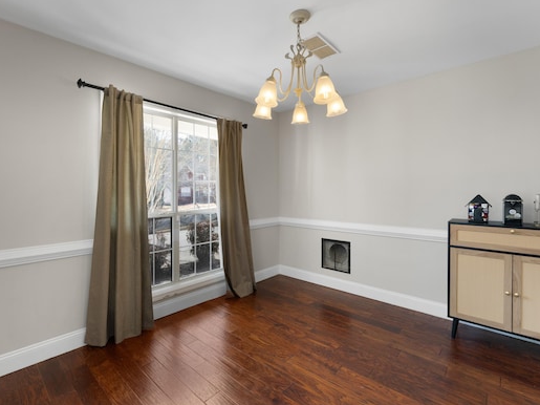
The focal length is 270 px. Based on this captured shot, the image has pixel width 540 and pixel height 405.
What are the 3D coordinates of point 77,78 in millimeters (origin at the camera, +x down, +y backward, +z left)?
(-1076, -2259, 1675)

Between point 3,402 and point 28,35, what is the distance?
2.60 meters

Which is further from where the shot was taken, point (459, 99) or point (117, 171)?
point (459, 99)

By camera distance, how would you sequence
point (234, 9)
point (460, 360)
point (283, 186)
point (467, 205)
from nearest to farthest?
point (234, 9)
point (460, 360)
point (467, 205)
point (283, 186)

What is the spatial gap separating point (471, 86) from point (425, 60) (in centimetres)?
56

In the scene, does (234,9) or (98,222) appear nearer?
(234,9)

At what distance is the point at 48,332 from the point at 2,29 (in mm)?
2343

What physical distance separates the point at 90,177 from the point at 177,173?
2.90 ft

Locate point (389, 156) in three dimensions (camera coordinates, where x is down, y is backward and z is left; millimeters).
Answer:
(-548, -3328, -1409)

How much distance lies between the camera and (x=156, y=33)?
7.00 ft

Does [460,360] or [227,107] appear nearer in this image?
[460,360]

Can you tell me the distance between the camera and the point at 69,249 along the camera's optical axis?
2239 millimetres

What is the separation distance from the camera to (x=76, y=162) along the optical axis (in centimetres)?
227

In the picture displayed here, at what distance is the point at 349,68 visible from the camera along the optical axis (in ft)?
9.28

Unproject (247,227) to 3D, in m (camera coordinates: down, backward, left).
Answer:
(0.33, -3.67, 0.31)

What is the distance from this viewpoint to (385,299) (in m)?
3.39

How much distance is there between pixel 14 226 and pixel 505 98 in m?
4.35

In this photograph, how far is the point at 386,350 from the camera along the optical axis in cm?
240

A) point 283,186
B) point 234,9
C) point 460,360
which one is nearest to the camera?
point 234,9

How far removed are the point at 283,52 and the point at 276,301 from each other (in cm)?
272

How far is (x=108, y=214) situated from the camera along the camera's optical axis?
91.9 inches

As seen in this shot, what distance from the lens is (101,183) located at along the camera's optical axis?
232cm

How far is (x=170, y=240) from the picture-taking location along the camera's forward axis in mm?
3044
